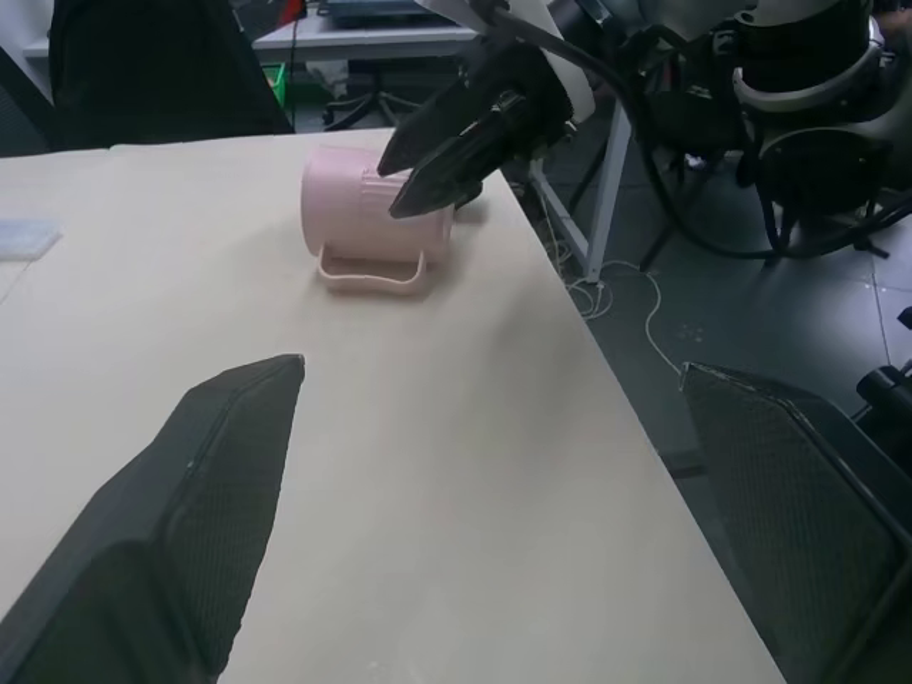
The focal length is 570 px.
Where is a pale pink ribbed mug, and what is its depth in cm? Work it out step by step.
Location: (346, 200)
Edges: (302, 215), (450, 228)
Apparent size = sqrt((450 - 302)^2 + (228 - 215)^2) = 149 px
Real size: about 10.5 cm
Depth = focal length * real size / apparent size = 570 * 10.5 / 149 = 40.2 cm
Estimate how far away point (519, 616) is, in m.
0.233
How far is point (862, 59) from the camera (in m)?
0.276
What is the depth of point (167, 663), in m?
0.060
